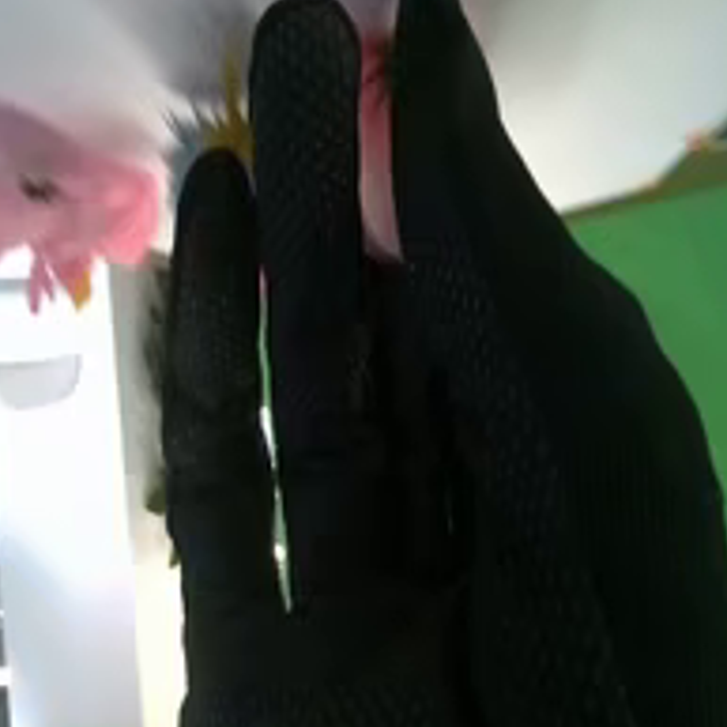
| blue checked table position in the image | not in frame |
